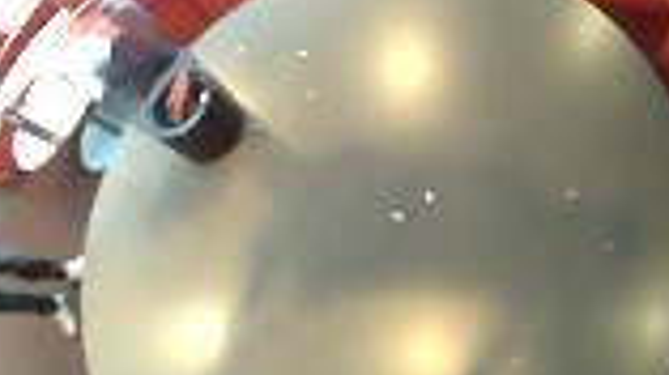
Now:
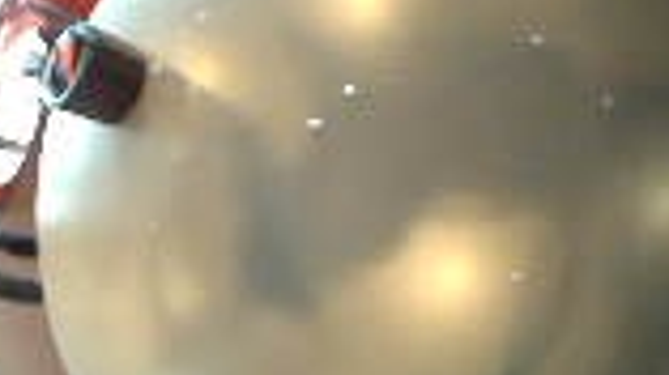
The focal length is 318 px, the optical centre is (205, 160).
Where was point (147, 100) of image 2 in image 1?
[236, 152]
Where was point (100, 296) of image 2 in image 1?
[149, 313]
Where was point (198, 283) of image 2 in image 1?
[260, 323]
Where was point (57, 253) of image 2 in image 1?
[106, 263]
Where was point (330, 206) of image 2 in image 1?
[391, 284]
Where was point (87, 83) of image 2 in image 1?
[199, 126]
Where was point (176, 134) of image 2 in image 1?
[264, 191]
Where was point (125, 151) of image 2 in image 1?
[207, 191]
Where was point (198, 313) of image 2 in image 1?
[254, 348]
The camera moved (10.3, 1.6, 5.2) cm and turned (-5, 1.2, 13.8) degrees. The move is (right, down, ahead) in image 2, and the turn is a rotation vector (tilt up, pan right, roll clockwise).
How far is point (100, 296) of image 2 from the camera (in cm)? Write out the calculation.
Match in image 1: (149, 313)
Lens distortion: too large to triangulate
Depth ≈ 40.4 cm
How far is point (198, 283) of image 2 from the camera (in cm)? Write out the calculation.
Match in image 1: (260, 323)
Lens distortion: too large to triangulate
Depth ≈ 30.8 cm
